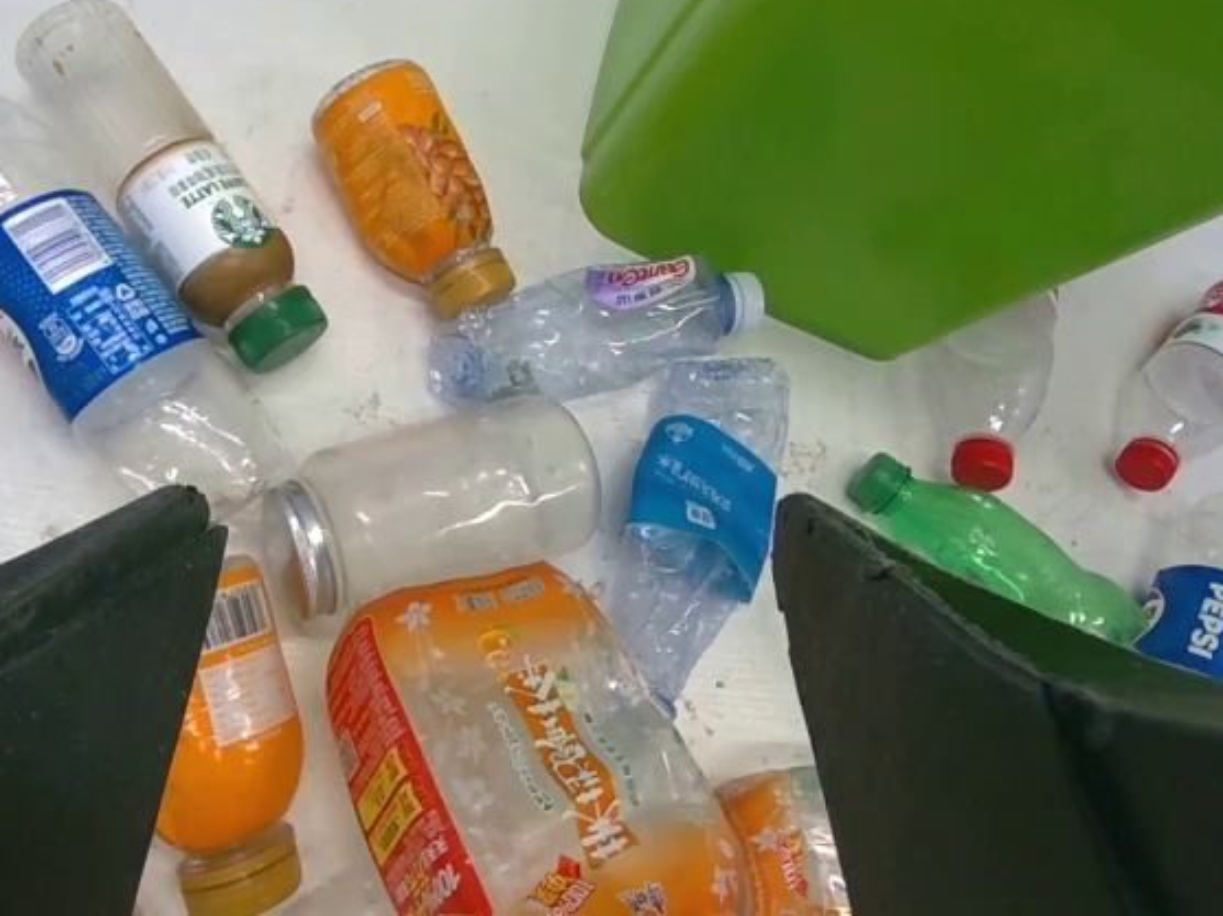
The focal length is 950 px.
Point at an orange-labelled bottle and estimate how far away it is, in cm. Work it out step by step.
Location: (519, 743)
Endpoints: (348, 792), (676, 732)
Size in the image = sqrt((676 - 348)^2 + (792 - 732)^2) = 333 px
Physical size ≈ 11.6 cm
Depth = focal length * physical size / size in the image = 950 * 11.6 / 333 = 33.1 cm
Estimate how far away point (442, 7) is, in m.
0.54
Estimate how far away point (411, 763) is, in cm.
29.4
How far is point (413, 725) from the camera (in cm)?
30.1
